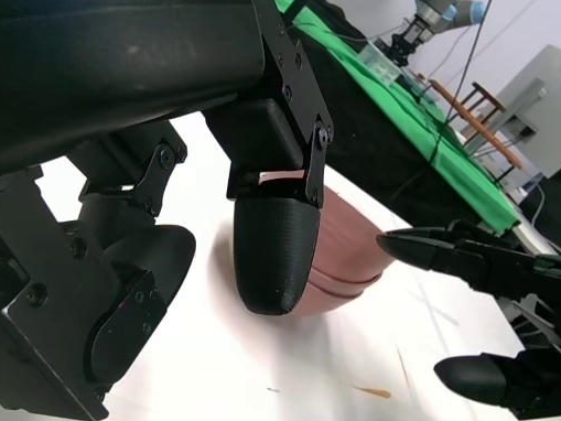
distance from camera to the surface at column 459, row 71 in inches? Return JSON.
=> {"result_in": 82.8}
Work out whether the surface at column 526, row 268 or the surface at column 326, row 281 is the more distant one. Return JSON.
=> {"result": "surface at column 326, row 281"}
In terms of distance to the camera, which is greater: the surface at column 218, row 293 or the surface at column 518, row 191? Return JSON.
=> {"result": "surface at column 518, row 191"}
